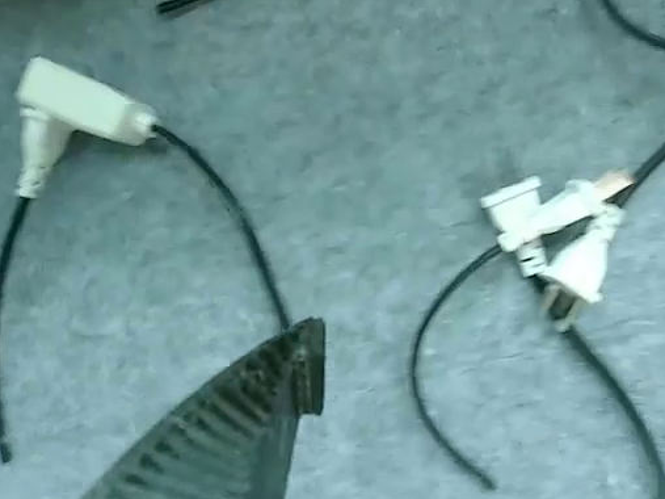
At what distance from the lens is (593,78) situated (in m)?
0.240

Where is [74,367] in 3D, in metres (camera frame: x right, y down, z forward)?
(-0.120, 0.055, 0.288)

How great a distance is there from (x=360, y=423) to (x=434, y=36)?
173mm

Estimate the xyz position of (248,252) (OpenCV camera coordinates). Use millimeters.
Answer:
(-38, 1, 271)

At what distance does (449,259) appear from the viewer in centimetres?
25.5

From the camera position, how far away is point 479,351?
0.256 metres

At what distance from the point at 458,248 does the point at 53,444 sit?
21.1 centimetres

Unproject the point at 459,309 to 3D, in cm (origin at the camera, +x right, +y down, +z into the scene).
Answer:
(5.6, 2.6, 25.6)

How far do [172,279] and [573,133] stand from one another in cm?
18.9

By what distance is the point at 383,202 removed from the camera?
0.259 m

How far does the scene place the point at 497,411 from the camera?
25.6 cm

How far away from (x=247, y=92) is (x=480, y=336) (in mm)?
150

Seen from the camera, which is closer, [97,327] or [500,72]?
[500,72]

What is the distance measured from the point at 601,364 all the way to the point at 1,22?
12.34 inches

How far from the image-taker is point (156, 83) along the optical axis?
0.903ft

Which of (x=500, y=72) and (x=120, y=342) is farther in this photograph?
(x=120, y=342)

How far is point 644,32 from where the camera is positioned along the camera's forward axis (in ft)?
0.758

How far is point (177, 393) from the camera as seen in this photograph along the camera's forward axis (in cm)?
28.0

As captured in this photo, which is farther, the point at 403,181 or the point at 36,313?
the point at 36,313

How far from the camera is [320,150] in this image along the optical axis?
0.862 feet
